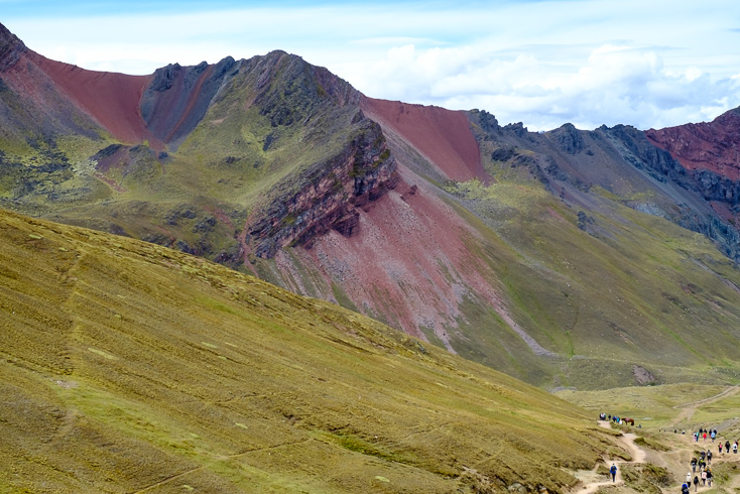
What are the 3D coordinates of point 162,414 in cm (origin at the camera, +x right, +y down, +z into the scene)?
(-1773, 1433, 7787)

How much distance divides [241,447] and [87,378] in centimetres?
1502

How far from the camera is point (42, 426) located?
6773 cm

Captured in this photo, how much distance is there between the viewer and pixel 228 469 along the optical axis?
71582 millimetres

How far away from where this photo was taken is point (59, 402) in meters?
72.1

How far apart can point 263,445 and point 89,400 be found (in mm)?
15369

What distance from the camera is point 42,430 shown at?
221ft

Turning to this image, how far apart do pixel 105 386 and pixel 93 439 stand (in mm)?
11312

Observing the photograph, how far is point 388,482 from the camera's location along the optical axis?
80218 mm

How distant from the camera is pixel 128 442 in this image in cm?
6957

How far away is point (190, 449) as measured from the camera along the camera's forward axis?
72765 millimetres

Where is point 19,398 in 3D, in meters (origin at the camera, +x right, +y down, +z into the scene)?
(-26.93, 11.64, 69.84)

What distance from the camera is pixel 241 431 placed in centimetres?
8042

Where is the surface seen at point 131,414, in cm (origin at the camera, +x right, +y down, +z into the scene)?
(-1958, 1375, 7471)

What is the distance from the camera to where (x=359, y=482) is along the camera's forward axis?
257 feet
